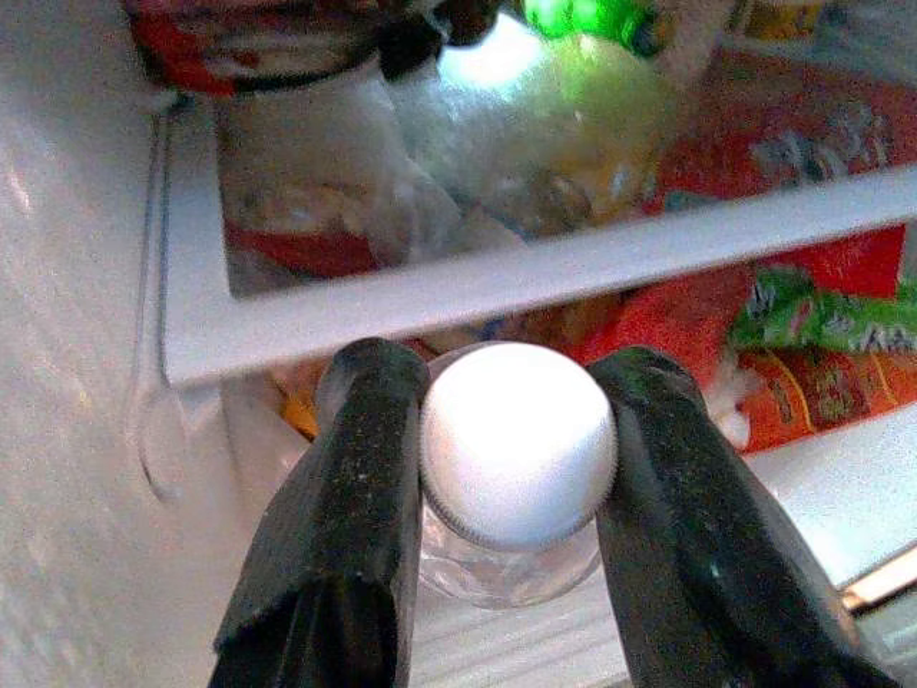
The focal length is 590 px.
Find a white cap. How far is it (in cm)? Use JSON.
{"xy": [517, 423], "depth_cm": 8.2}
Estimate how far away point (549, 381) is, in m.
0.085
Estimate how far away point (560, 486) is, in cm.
7.9
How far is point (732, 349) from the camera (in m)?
0.422
